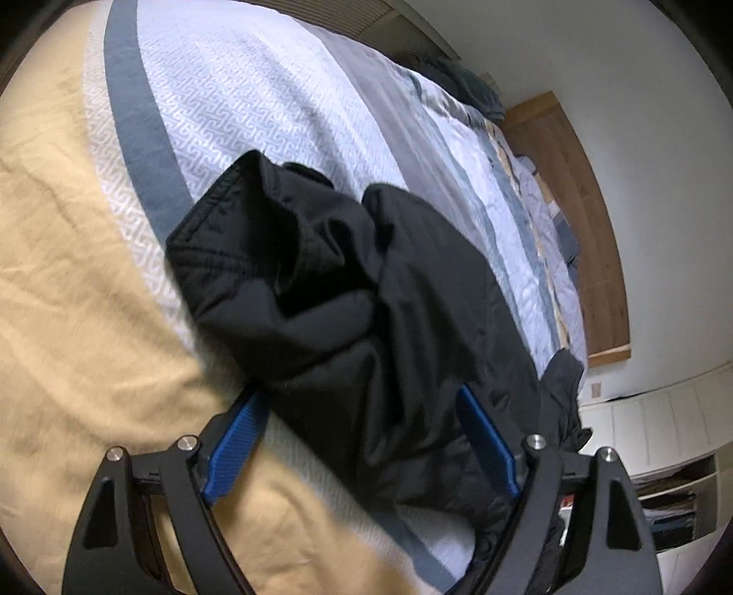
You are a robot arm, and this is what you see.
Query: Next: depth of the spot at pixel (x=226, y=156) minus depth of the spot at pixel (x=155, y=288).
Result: 2.9 cm
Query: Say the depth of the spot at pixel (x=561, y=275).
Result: 121.4 cm
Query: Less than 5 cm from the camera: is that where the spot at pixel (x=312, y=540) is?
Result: no
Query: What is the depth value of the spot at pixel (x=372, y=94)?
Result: 23.4 cm
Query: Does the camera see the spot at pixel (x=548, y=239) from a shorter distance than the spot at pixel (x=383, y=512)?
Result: no
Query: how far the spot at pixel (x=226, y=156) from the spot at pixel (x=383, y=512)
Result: 21.1 cm
